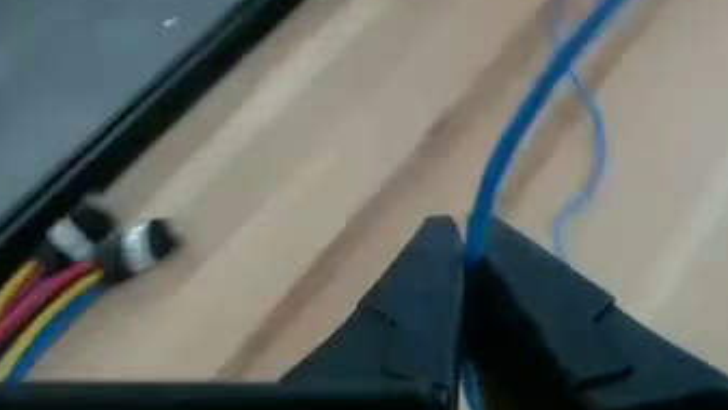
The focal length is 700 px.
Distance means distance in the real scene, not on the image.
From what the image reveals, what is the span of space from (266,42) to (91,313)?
0.615 feet

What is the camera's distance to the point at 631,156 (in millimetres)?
304

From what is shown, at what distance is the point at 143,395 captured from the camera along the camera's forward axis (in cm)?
3.7

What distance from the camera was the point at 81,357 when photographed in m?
0.342

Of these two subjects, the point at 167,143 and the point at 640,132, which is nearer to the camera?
the point at 640,132

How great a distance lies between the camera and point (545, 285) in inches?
3.14

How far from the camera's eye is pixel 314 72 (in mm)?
405

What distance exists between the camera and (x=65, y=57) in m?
2.063

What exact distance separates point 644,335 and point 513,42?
0.309 meters

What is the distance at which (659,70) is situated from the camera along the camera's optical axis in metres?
0.315

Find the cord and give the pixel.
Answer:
(478,223)

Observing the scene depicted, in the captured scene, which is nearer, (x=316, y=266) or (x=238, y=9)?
(x=316, y=266)

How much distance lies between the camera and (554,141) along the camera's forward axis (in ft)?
1.065

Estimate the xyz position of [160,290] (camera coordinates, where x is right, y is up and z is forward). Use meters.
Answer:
(-0.099, -0.041, 0.351)

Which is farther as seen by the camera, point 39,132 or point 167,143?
point 39,132

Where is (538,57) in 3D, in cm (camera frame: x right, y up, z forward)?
(8.9, 7.5, 34.6)

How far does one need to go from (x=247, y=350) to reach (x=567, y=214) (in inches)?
5.99

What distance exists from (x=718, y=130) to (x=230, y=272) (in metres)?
0.231
